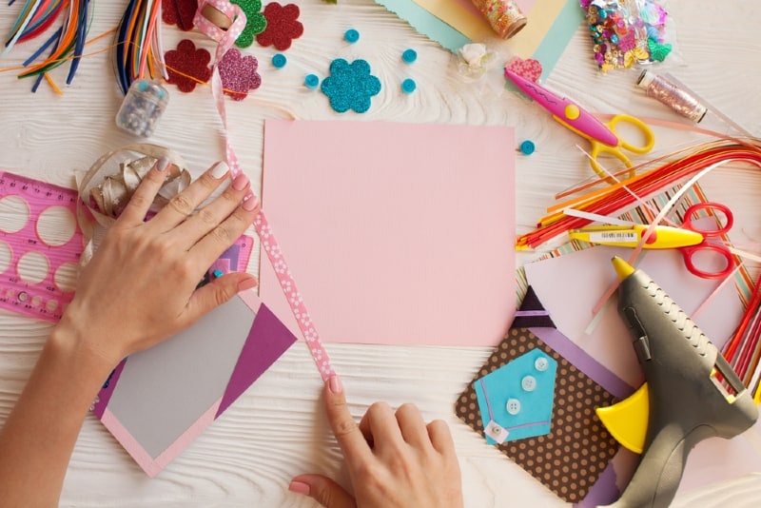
A straight line from the craft card at (393, 228) to the blue felt shape at (517, 391) would be 16.6 cm long.
The physical width of the glitter tube at (672, 96) comes out to 1.8 cm.
The breadth of the craft card at (393, 228) is about 19.0 cm.
Of the scissors with yellow handle at (673, 239) and the glitter tube at (672, 96), the bigger one in real life is the scissors with yellow handle.
